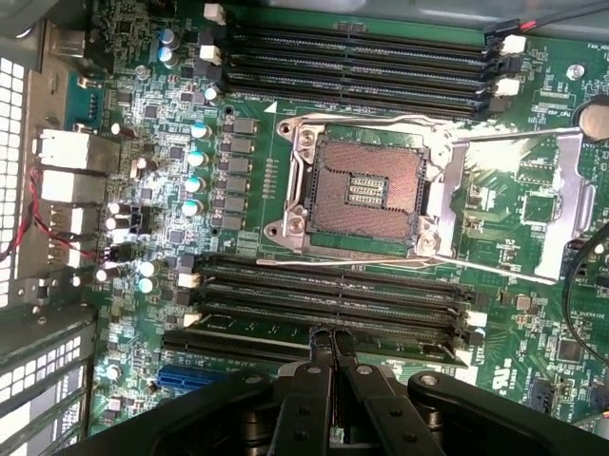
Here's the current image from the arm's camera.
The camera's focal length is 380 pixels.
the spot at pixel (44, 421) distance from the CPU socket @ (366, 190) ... 199 millimetres.
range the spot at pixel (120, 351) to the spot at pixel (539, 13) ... 280 millimetres.
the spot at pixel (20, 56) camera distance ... 165 millimetres.
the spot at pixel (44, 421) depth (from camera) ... 182 millimetres.
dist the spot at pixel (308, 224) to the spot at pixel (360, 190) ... 33 millimetres.
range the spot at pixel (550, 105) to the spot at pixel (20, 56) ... 256 millimetres.
